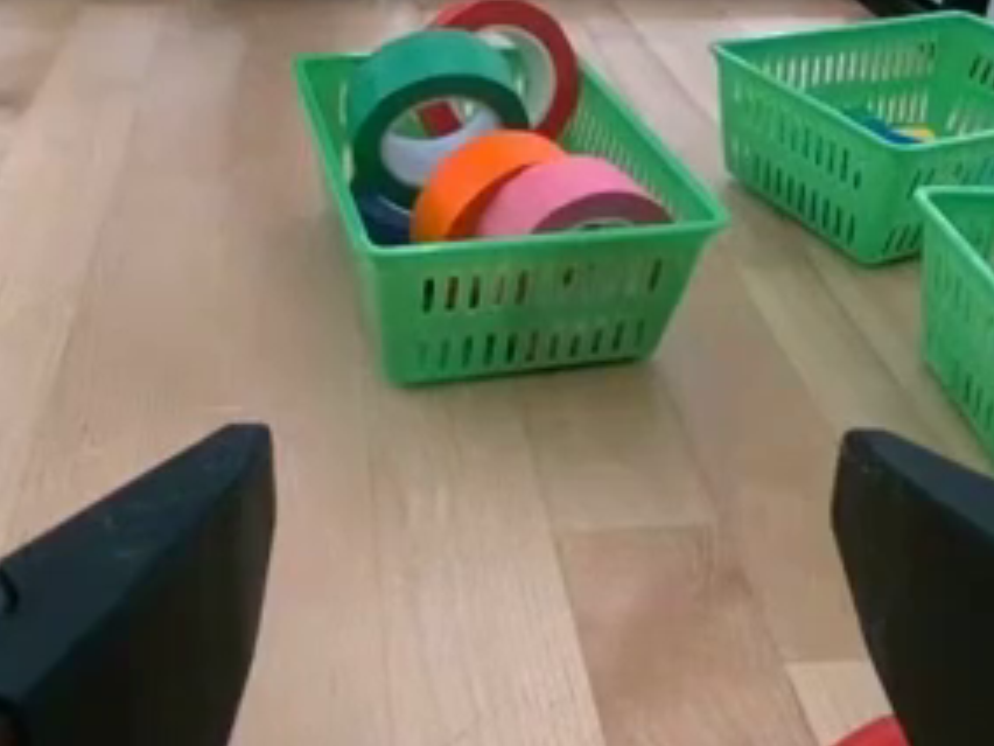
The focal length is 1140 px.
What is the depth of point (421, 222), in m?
0.368
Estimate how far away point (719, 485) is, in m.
0.324
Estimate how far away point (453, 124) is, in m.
0.381
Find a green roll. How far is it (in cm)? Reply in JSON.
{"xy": [439, 64], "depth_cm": 37.1}
